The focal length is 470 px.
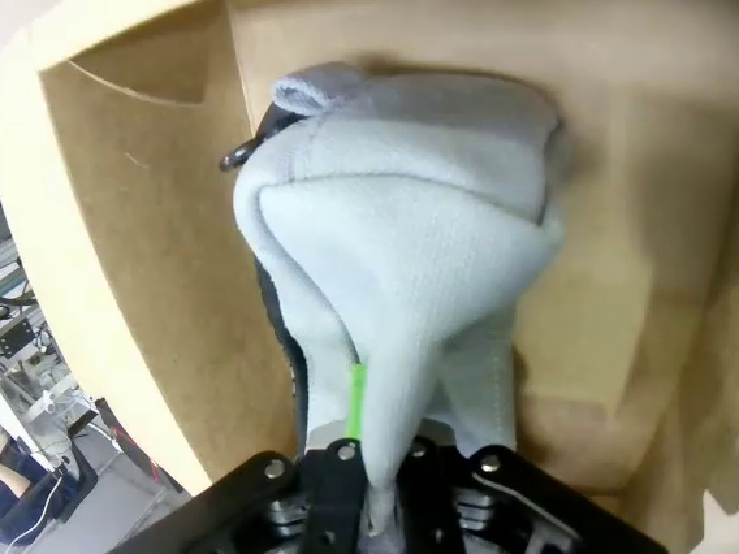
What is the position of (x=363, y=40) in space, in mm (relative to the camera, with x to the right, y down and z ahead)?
(-2, -78, 142)

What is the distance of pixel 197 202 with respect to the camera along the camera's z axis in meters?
0.161

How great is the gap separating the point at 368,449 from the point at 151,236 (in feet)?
0.329

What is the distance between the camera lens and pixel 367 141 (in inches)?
3.62

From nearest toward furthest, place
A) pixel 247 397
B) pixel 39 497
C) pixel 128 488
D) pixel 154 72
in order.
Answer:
pixel 154 72, pixel 247 397, pixel 39 497, pixel 128 488

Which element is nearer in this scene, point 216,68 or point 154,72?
point 154,72

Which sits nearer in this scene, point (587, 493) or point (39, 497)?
point (587, 493)

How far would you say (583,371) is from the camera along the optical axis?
176mm

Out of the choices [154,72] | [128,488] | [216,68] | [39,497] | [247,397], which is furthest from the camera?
[128,488]

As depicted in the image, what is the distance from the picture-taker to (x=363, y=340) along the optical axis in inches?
4.13

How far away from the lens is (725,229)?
0.122m

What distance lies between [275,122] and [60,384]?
1972 millimetres

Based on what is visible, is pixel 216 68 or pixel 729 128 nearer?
pixel 729 128

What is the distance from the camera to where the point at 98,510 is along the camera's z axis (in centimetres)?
294.5

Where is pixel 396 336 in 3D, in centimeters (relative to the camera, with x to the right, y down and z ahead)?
(0.5, 1.2, 9.5)

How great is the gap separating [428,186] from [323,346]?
0.173 feet

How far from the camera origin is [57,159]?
0.112 metres

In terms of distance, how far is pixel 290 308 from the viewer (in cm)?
11.5

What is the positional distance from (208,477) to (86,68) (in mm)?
166

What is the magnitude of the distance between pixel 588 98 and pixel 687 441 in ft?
0.383

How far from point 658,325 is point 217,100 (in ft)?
0.608

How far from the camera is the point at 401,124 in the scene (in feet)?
0.304

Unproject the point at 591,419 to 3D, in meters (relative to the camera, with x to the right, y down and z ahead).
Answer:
(0.099, 0.063, 0.186)
